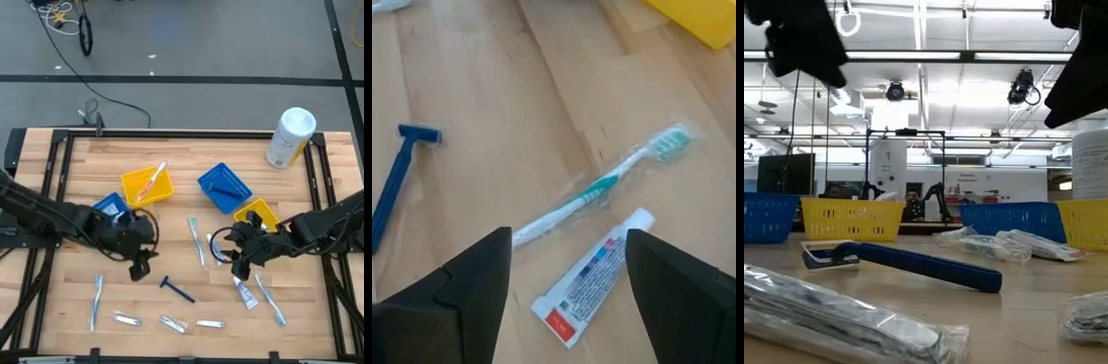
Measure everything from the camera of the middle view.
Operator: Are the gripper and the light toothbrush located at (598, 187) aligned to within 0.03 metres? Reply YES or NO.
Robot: NO
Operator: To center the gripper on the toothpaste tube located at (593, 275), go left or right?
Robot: right
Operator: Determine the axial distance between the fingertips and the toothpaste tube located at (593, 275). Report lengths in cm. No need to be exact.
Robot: 8
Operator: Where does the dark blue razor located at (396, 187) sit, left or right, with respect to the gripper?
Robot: left
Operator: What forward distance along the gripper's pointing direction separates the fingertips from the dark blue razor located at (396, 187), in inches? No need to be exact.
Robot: 6
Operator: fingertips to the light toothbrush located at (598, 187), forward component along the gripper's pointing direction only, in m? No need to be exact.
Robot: 0.13
